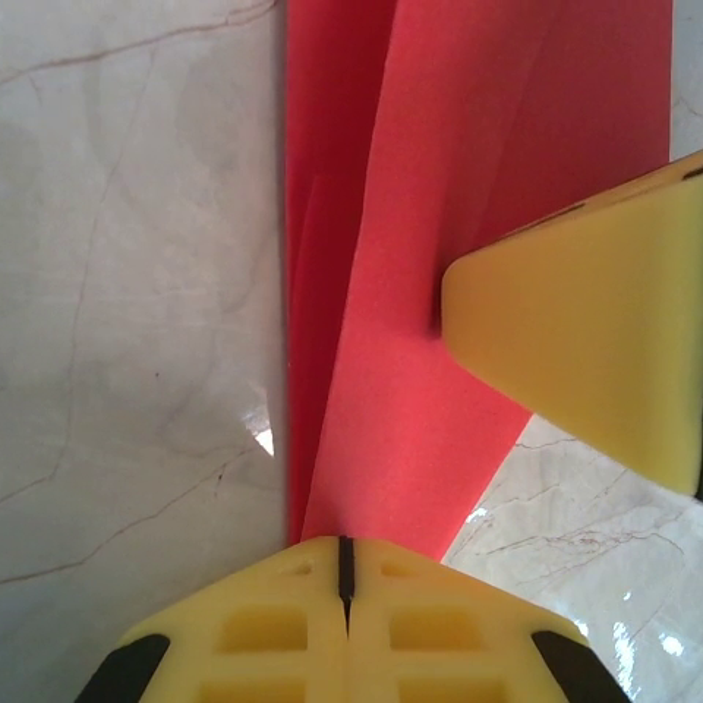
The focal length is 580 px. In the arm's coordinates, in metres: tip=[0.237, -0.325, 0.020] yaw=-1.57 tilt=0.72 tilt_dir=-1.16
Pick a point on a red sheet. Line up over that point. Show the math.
Red sheet: pixel (450, 123)
Spot straight below the gripper: (333, 561)
Gap right in the picture ≈ 0.019 m
Gap up in the picture ≈ 0.071 m
Picture right, in the arm's axes = (cos(yaw), sin(yaw)) = (cos(-1.57), sin(-1.57)) = (0.001, -1.000)
Picture up, in the arm's axes = (-sin(yaw), cos(yaw)) = (1.000, 0.001)
Move = gap right · picture right + gap up · picture up = 0.019 · (0.001, -1.000) + 0.071 · (1.000, 0.001) = (0.071, -0.019) m
Goal = tip + move = (0.237, -0.325) + (0.071, -0.019) = (0.308, -0.344) m
Length of the move = √(0.071² + (-0.019)²) = 0.073 m
Lined up before the move (within 0.02 m)? 0.073 ≥ 0.02, so no
